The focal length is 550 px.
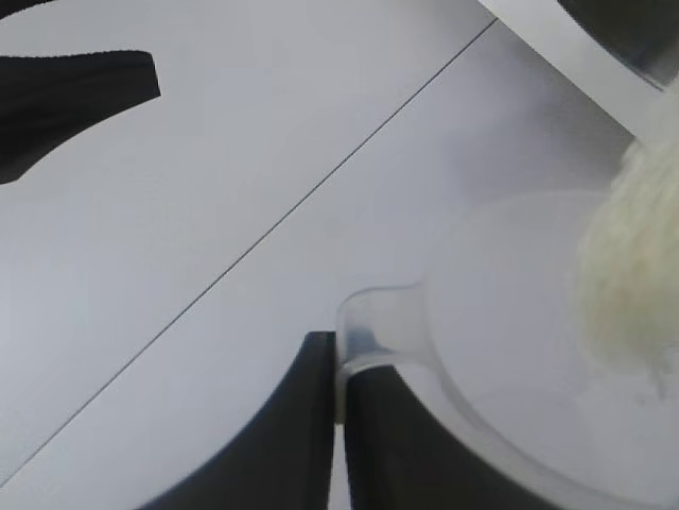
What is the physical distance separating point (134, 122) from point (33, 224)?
0.439 ft

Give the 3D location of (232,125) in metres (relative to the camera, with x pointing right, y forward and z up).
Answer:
(-0.106, 0.520, 0.108)

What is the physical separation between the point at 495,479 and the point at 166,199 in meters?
0.486

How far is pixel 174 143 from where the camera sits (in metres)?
0.523

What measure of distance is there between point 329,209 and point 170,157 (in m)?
0.161

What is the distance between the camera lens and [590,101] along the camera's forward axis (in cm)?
48.7

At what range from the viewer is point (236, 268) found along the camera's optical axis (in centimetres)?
49.0

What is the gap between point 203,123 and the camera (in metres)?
0.524

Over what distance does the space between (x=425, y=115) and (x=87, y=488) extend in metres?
0.435

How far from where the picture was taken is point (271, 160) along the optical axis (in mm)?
508

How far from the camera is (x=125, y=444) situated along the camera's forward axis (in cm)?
47.3

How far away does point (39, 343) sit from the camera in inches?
19.59

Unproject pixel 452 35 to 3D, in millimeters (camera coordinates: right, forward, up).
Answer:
(99, 513, 189)

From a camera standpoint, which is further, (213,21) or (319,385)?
(213,21)

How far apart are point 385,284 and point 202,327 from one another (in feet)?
0.539

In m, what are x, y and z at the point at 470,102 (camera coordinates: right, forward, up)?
(0.113, 0.498, 0.124)

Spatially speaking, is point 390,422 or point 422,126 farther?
point 422,126

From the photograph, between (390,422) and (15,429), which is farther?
(15,429)

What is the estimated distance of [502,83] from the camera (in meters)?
0.498

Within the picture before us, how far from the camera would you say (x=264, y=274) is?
19.12 inches

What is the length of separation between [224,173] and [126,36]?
0.181 meters
